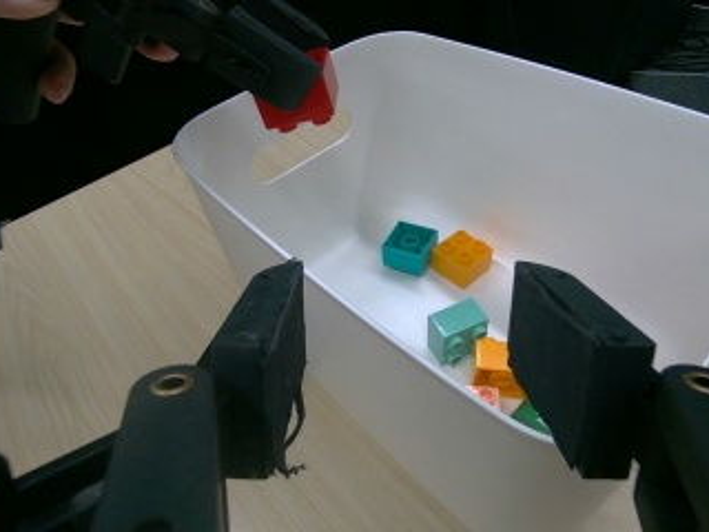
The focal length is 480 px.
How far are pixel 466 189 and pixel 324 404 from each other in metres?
0.181

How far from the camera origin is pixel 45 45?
206 mm

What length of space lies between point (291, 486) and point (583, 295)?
231 millimetres

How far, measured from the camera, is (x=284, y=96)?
0.189m

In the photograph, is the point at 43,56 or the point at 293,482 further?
the point at 293,482

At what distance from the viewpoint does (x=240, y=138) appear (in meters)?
0.286

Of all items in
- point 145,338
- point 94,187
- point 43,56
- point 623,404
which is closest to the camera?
point 623,404

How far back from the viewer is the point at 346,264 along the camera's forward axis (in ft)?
1.218

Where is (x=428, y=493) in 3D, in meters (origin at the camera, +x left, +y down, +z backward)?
(-0.040, 0.121, -0.256)

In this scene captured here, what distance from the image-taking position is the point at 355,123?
1.124 feet

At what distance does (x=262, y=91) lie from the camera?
189 mm

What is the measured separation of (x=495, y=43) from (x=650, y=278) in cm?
159.9

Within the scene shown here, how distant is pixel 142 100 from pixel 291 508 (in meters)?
0.863

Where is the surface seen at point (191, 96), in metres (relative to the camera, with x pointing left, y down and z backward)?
(0.326, -0.340, -0.970)

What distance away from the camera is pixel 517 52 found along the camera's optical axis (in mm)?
1623

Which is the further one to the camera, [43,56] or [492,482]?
[43,56]

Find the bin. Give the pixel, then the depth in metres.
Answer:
(563,167), 0.279 metres

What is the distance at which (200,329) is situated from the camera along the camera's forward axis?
0.353 m
